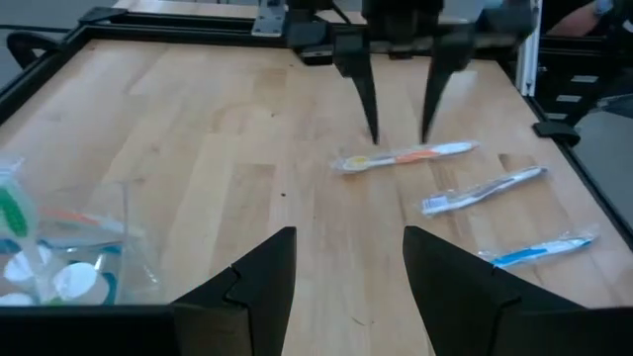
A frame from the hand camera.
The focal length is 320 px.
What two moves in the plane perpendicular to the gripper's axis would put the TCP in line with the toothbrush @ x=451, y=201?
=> 5.2 inches to the right; 3.3 inches down.
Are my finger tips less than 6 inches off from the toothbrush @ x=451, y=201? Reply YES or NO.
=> NO.
